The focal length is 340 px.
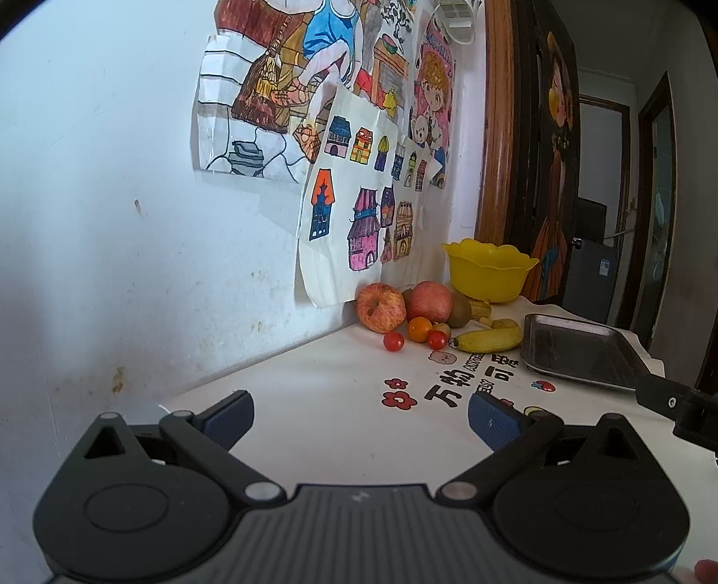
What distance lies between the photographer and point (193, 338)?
0.243 metres

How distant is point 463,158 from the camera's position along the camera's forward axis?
77.9 centimetres

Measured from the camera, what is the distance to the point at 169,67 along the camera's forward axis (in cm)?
16.5

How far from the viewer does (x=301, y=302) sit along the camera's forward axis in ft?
1.186

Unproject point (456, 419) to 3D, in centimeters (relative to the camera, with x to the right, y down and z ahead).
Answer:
(8.0, 10.5, 25.4)

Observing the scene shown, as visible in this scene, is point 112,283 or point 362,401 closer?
point 112,283

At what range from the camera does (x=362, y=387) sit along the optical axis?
0.964 ft

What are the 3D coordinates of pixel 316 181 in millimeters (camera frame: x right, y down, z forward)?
(-44, -116, 338)

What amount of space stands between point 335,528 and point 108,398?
217 mm

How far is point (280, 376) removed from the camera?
29.1 cm

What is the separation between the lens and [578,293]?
1722 mm

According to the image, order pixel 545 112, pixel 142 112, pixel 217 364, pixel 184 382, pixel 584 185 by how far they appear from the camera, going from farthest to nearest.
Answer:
pixel 584 185, pixel 545 112, pixel 217 364, pixel 184 382, pixel 142 112

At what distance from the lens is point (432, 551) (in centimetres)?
4.0

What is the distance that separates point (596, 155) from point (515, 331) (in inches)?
98.56

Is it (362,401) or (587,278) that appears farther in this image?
(587,278)

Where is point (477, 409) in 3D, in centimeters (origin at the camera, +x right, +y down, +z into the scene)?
(4.7, 4.6, 12.0)

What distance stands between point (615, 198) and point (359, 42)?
254.1 centimetres

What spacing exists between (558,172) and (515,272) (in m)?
0.851

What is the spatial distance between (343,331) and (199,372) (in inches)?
8.09

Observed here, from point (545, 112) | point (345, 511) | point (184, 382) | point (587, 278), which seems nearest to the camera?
point (345, 511)

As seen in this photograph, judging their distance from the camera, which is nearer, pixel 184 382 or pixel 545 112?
pixel 184 382

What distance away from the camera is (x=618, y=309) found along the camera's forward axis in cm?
198.8

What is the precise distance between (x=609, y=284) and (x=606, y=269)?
0.101 meters
